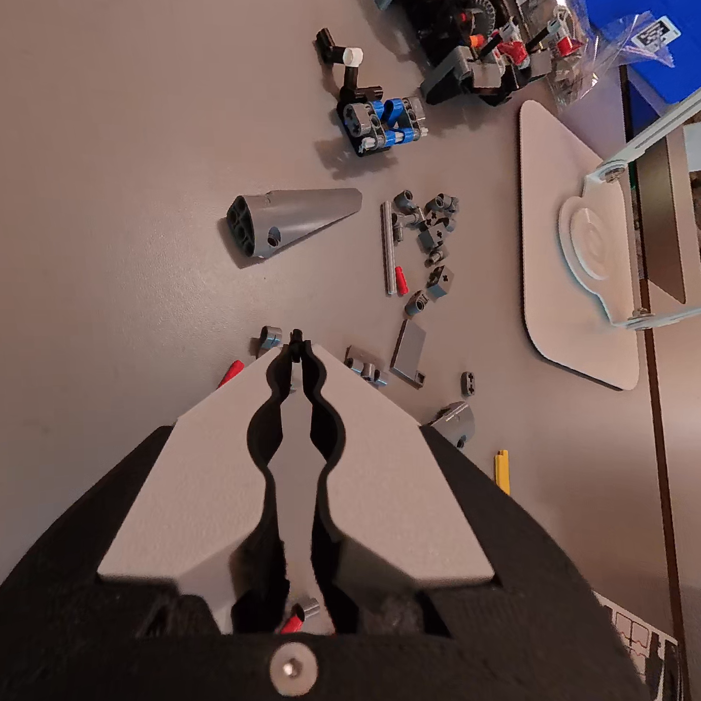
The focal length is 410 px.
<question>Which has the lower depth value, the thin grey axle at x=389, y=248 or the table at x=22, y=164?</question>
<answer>the table</answer>
